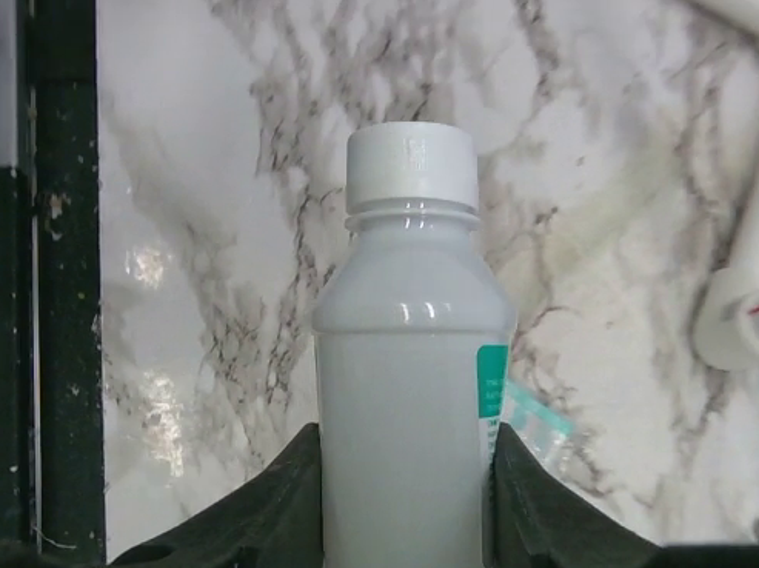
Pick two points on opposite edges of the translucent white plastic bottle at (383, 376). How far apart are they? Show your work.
Actual size ≈ 4.0 cm
Opposite edges: (317, 376), (504, 376)
Size in pixels = 504 - 317 = 187 px
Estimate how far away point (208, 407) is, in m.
0.268
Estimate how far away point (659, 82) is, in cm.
34.1
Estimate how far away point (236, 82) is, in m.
0.295
